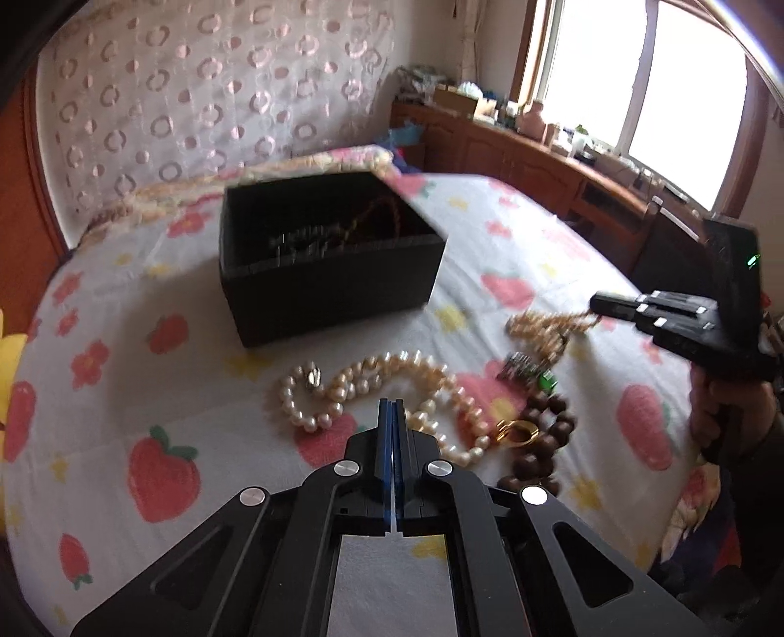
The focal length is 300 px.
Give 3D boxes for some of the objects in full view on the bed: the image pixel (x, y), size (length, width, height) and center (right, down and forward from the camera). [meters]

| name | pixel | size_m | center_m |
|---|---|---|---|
| gold ring | [504, 428] | [0.020, 0.014, 0.017] | [0.065, 0.060, 0.141] |

